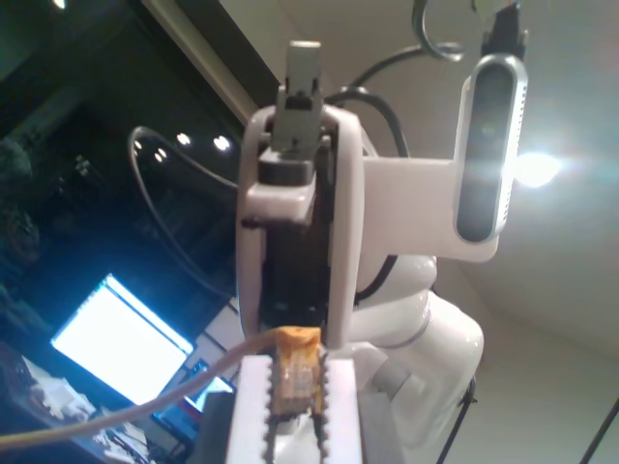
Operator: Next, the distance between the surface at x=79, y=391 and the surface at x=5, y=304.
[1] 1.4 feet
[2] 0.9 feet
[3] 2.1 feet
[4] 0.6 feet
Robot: 3
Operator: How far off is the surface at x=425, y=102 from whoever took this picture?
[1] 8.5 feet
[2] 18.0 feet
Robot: 1
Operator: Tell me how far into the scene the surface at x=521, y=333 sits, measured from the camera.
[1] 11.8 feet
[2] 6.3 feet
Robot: 1
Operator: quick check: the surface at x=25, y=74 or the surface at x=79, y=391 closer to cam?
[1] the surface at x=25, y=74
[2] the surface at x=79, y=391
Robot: 2
